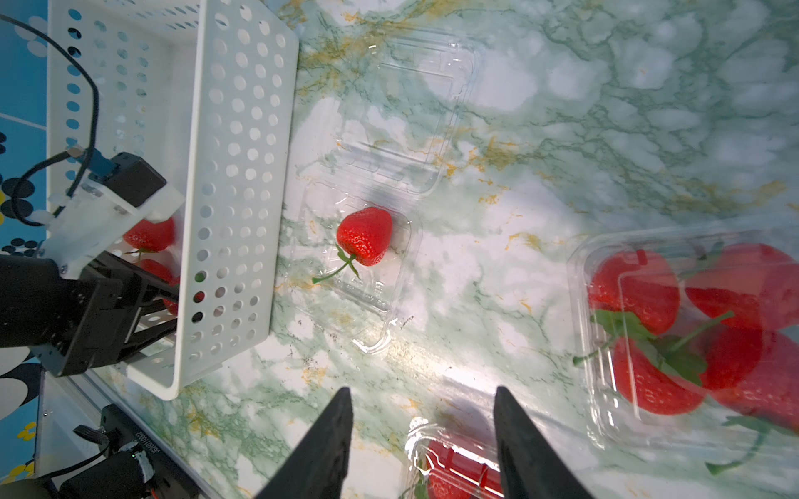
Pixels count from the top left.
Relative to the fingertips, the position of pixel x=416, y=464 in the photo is lower.
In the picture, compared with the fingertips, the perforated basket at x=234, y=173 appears higher.
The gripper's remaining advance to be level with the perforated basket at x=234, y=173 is 14.8 centimetres.
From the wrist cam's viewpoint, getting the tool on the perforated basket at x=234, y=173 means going up.
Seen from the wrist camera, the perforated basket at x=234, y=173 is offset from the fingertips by 13.9 centimetres left.
